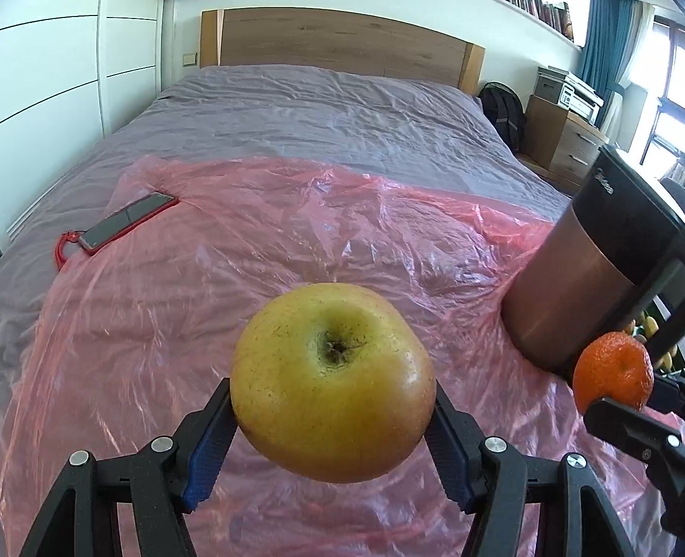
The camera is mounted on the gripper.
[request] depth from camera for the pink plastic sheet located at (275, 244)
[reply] approx. 12.9 in
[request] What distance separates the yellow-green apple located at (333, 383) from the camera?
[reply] approx. 2.9 in
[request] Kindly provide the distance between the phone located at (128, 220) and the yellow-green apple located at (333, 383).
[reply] approx. 17.0 in
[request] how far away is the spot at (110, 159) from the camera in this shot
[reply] approx. 19.5 in
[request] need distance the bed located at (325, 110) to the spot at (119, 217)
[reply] approx. 29.4 in
